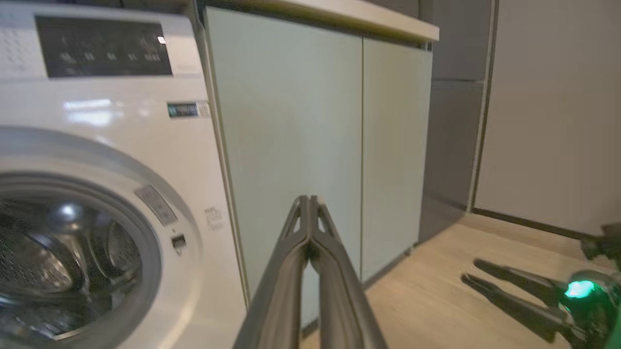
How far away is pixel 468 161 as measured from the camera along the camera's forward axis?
1376mm

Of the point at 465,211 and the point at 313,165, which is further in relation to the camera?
the point at 465,211

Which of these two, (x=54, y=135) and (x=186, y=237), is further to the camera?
(x=186, y=237)

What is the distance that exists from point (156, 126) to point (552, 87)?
1738 millimetres

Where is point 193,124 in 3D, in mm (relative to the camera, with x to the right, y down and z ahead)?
(-188, -75, 383)

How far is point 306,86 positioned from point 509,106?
4.581 feet

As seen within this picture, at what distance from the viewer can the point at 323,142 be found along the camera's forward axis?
0.59 meters

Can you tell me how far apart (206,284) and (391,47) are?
758 millimetres

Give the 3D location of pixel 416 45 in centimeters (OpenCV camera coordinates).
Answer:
(35.9, -42.4, 79.5)

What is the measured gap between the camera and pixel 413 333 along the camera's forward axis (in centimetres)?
75.0

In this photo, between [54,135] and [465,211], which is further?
[465,211]

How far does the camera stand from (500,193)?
143.5 cm

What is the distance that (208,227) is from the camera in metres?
0.43

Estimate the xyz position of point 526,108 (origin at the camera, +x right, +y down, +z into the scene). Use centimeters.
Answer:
(119.2, -34.5, 126.4)

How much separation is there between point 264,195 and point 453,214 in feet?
4.27

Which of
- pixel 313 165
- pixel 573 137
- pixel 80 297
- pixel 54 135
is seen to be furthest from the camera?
pixel 573 137

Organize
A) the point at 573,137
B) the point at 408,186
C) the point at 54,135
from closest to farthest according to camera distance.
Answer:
the point at 54,135
the point at 408,186
the point at 573,137

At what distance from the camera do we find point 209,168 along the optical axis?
1.349 ft

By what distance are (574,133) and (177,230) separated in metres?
1.79

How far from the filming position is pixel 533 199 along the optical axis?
1.34m

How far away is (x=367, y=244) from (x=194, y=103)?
2.262 ft

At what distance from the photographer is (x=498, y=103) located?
4.383ft

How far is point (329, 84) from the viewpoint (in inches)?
22.00
